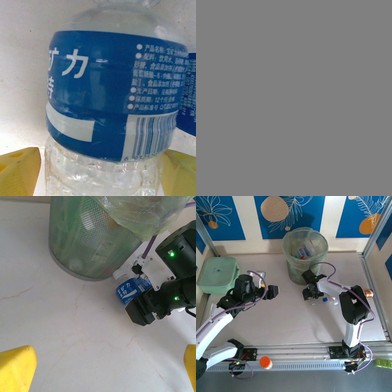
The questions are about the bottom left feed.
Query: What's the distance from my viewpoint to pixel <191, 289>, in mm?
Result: 241 millimeters
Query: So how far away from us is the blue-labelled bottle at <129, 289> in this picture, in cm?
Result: 39.0 centimeters
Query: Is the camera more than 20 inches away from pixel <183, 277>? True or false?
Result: False
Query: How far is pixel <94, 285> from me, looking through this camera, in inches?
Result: 16.7 inches
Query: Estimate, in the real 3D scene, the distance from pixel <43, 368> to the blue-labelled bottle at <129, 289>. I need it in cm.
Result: 24.8 centimeters
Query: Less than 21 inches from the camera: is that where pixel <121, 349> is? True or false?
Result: True
